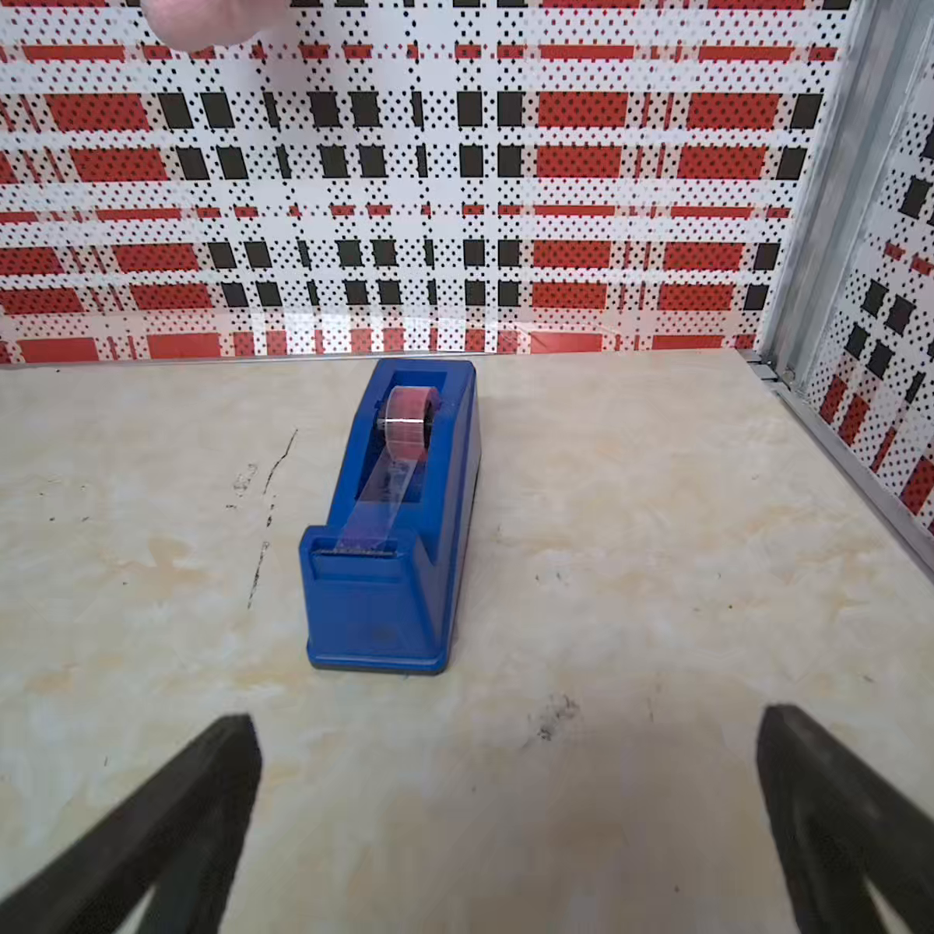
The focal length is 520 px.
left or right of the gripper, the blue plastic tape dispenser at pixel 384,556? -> left
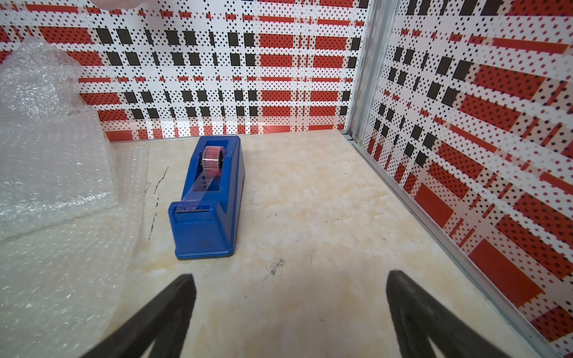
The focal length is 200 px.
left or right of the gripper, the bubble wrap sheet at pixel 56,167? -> left
